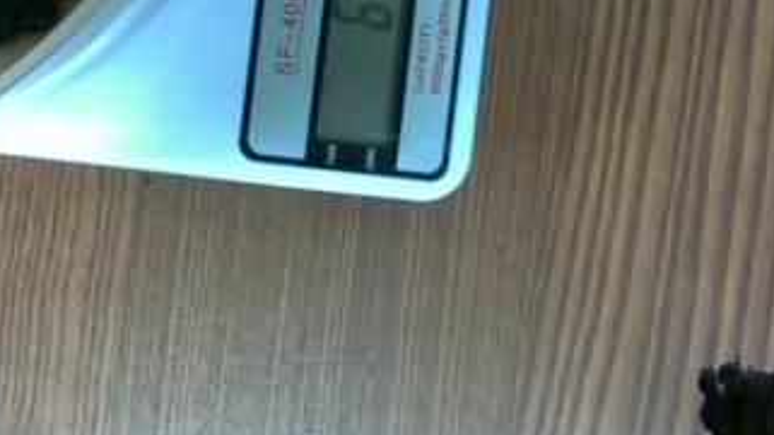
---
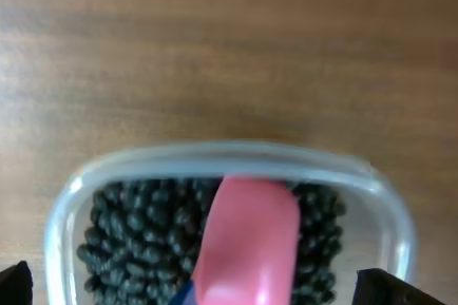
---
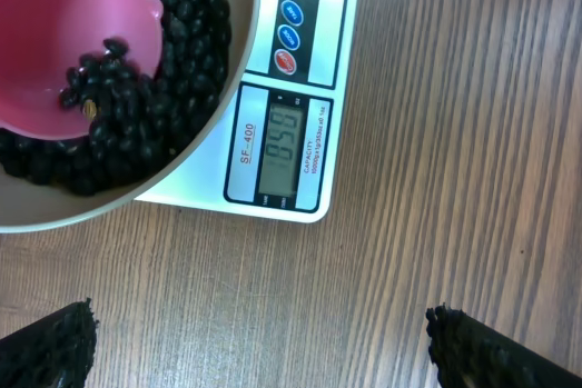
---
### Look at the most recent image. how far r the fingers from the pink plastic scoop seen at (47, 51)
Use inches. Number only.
6.2

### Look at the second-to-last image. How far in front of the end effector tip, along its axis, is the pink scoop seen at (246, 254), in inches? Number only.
1.8

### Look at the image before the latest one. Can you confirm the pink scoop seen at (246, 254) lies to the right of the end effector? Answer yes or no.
Yes

